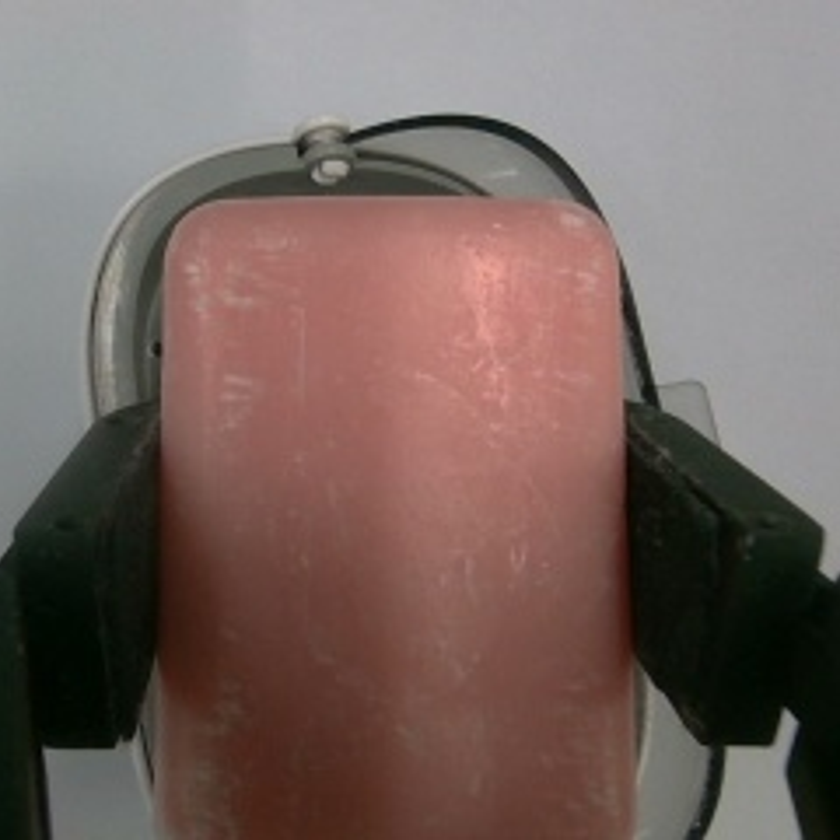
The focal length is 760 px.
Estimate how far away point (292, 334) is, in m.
0.083
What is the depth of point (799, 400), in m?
0.167
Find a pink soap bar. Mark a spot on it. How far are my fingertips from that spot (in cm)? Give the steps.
Where the fingertips would meet: at (380, 478), depth ≈ 11.2 cm
Pink soap bar: at (397, 628), depth ≈ 8.1 cm
Forward = object depth − fingertip depth = 8.1 − 11.2 = -3.1 cm
Right of the fingertips ≈ -0.1 cm
Down from the fingertips ≈ 1.4 cm
Total distance = √(forward² + right² + down²) = √((-3.1)² + (-0.1)² + 1.4²) = 3.4 cm
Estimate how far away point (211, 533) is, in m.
0.083
